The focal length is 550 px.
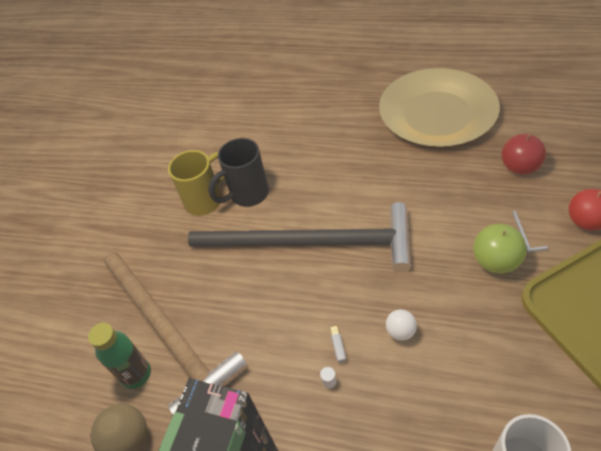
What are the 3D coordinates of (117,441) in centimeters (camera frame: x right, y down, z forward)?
(-21.3, 25.2, 64.0)

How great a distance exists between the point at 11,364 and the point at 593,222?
0.848 m

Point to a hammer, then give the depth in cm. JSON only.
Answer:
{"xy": [172, 333], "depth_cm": 75.7}

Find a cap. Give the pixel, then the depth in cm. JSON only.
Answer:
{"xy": [328, 377], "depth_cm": 69.3}

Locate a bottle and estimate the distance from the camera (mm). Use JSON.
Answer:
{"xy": [119, 356], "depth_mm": 675}

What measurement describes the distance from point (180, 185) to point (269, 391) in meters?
0.345

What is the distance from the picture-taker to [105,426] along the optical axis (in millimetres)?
645

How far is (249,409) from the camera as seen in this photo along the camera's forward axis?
50.9 centimetres

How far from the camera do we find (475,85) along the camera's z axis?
100.1 cm

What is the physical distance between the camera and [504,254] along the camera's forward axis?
73.7cm

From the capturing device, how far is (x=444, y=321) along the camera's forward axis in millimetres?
747

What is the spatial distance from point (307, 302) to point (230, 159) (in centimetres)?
27.4

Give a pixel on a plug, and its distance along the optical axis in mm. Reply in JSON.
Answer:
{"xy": [338, 345], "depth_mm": 730}

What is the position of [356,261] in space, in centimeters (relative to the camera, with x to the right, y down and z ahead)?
(8.3, 5.4, 82.2)

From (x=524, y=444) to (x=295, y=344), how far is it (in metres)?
0.302

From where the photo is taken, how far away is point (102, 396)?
738mm

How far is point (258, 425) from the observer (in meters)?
0.547

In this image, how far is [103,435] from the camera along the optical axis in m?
0.641
